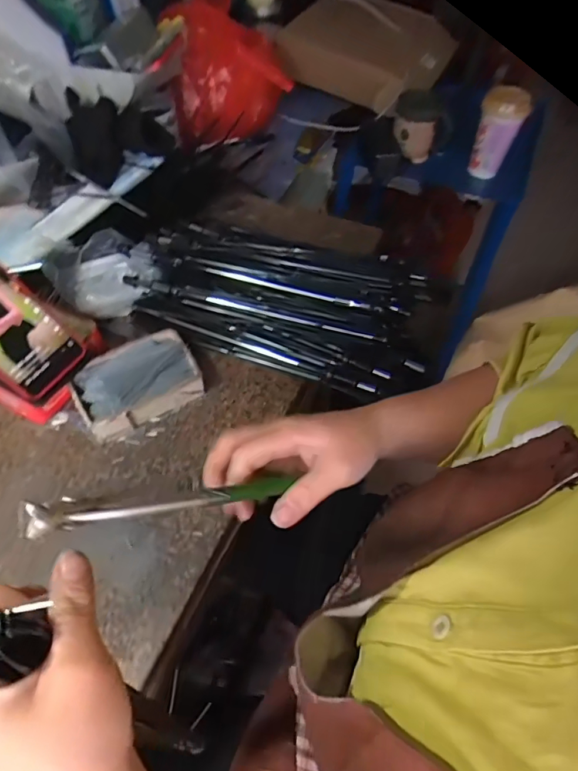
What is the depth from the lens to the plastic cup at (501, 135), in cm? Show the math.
Edge pixels: (519, 87), (470, 175)
Real size across the view ≈ 18.4 cm
Apparent size = √((519 − 470)² + (175 − 87)²) = 101 px
Focal length ≈ 470 px
Depth = focal length × real size / apparent size = 470 × 18.4 / 101 = 85.6 cm
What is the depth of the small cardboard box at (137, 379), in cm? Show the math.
Edge pixels: (80, 415), (192, 354)
Real size across the view ≈ 14.2 cm
Apparent size = √((192 − 80)² + (415 − 354)²) = 128 px
Depth = focal length × real size / apparent size = 470 × 14.2 / 128 = 52.1 cm
